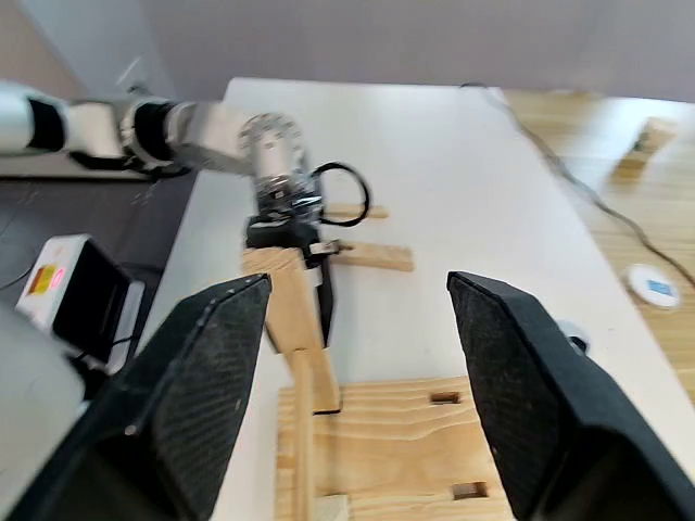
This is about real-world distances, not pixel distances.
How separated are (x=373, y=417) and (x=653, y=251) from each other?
0.575 m

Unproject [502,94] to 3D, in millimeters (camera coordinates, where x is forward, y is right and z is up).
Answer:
(831, 365, 435)

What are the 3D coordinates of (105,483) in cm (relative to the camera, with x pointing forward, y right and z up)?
(4.8, -3.7, -3.2)

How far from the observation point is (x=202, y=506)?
0.209 feet

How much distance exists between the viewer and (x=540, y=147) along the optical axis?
69.7cm

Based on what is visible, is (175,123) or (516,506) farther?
(175,123)

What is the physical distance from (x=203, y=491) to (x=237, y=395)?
1.9 cm

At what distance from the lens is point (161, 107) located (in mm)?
342

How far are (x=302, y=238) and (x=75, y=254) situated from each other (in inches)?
40.18

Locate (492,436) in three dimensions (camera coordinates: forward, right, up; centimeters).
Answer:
(7.3, 3.0, -3.7)

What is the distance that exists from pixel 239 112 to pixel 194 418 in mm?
332

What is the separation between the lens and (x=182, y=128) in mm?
331

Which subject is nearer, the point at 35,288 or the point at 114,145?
the point at 114,145

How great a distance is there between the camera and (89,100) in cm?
35.0

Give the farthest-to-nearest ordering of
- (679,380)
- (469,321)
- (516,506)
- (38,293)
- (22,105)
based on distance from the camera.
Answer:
(38,293) → (679,380) → (22,105) → (469,321) → (516,506)

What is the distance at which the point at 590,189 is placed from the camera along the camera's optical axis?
2.138 ft

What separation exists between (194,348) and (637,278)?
65.9 centimetres

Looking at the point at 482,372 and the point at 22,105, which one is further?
the point at 22,105

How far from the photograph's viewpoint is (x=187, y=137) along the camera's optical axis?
329mm

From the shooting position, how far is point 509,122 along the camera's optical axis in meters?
0.754

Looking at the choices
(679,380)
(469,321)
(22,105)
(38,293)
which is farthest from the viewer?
(38,293)

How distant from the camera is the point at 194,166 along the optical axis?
0.358 m
